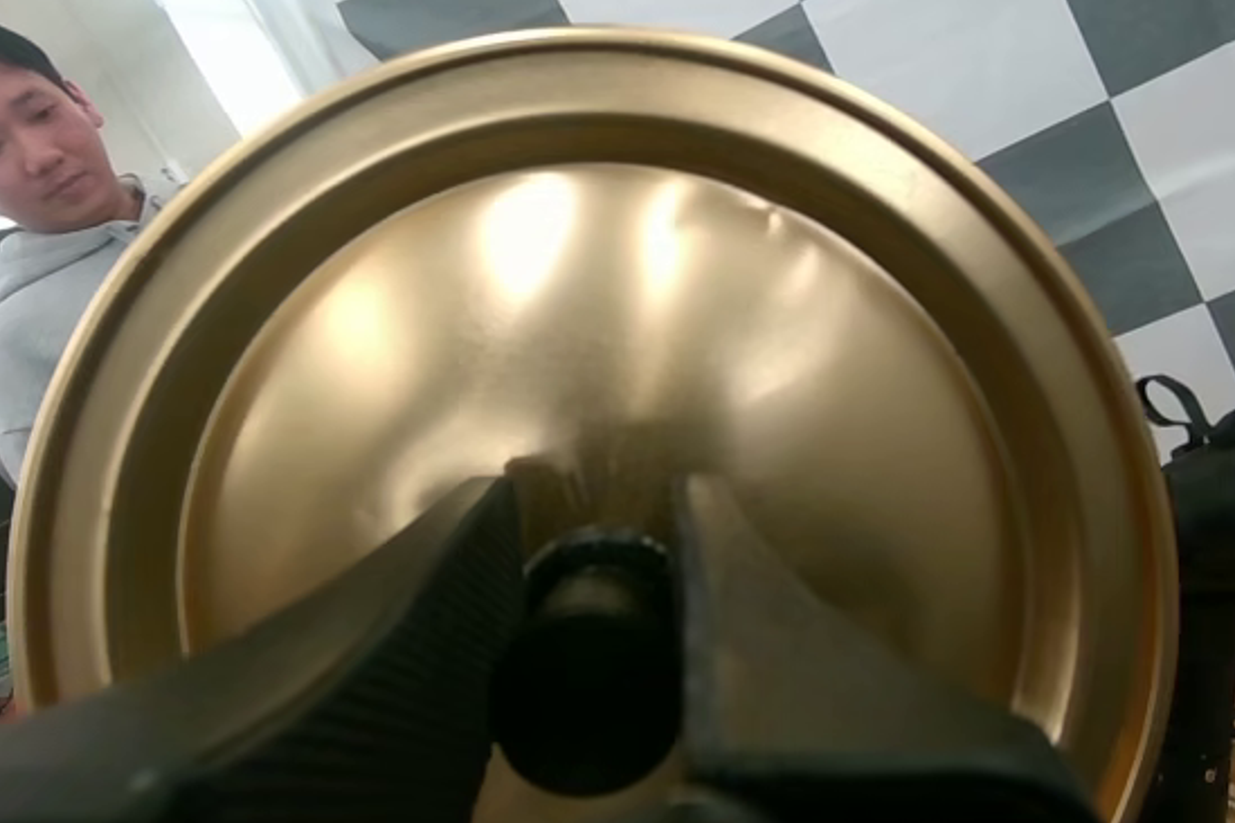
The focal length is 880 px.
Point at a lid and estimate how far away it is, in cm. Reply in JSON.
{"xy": [626, 259], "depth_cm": 14.7}
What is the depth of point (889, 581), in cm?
14.5
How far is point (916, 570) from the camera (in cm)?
14.6
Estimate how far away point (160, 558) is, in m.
0.14
